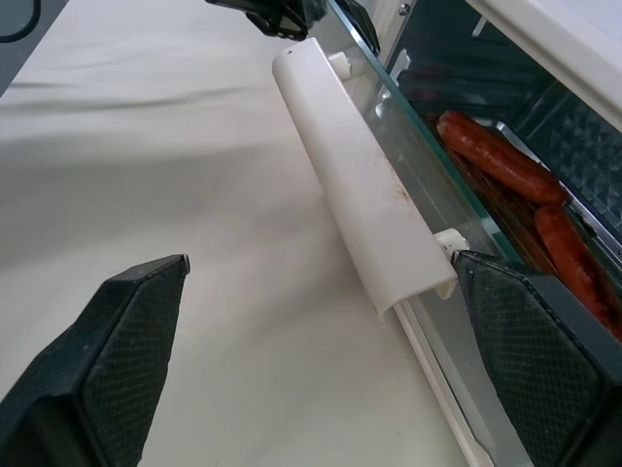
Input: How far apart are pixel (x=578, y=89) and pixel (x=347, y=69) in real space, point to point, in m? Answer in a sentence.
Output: Pixel (x=347, y=69) lies at a distance from pixel (x=578, y=89) of about 0.083 m.
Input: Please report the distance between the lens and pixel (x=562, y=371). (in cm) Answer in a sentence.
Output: In camera coordinates, pixel (x=562, y=371) has a depth of 6.1 cm.
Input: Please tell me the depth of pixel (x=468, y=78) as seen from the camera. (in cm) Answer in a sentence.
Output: Measured from the camera, pixel (x=468, y=78) is 26.4 cm away.
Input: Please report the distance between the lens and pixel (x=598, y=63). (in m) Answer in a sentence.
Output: The camera sees pixel (x=598, y=63) at a depth of 0.117 m.
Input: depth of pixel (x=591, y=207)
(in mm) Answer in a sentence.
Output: The estimated depth of pixel (x=591, y=207) from the camera is 267 mm.
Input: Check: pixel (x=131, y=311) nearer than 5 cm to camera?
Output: no
